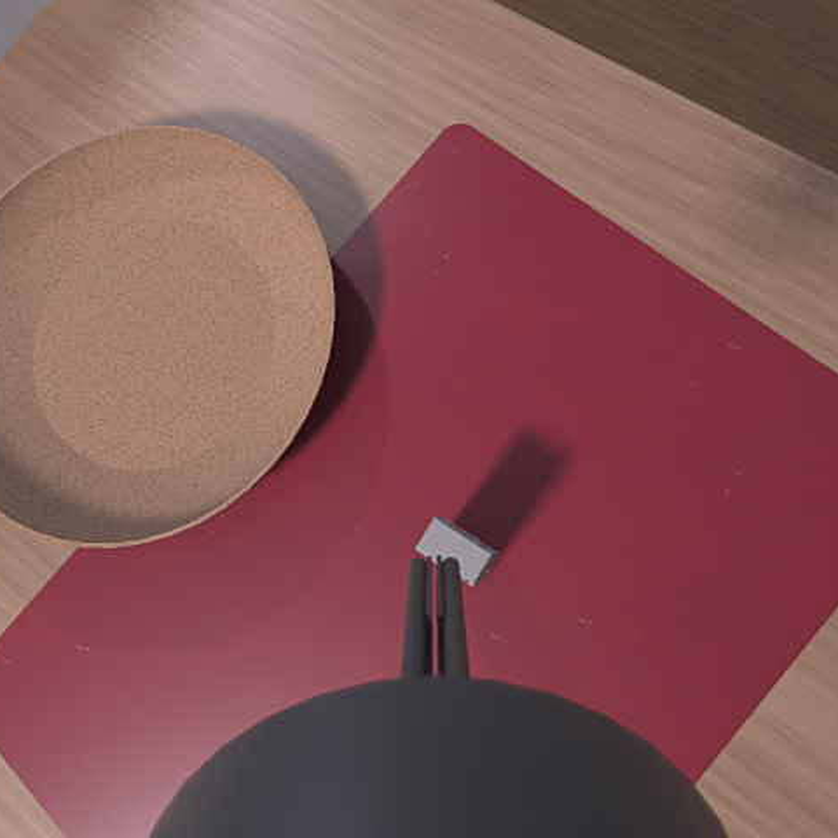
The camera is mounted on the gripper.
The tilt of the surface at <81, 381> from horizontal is 0°.
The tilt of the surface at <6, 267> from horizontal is 31°.
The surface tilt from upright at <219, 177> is 59°.
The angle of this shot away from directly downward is 15°.
